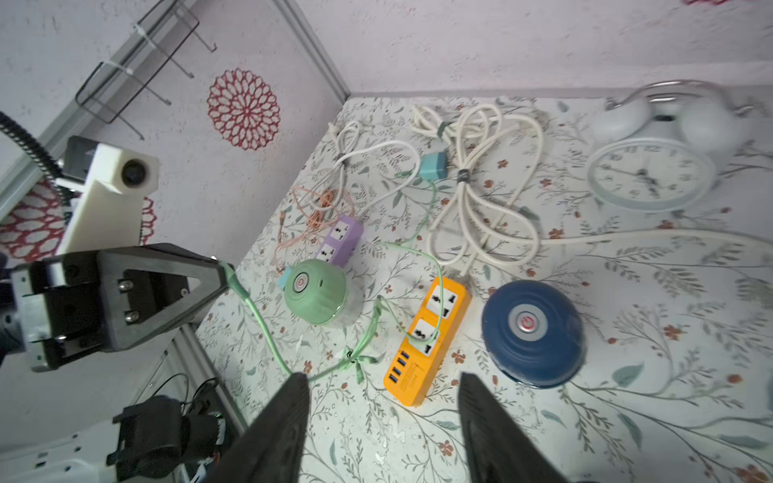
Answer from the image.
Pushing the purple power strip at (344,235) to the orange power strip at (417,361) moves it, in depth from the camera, closer
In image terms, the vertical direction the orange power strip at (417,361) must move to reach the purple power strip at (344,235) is up.
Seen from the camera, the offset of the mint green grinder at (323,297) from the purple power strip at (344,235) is 0.012 metres left, 0.082 metres down and 0.130 metres back.
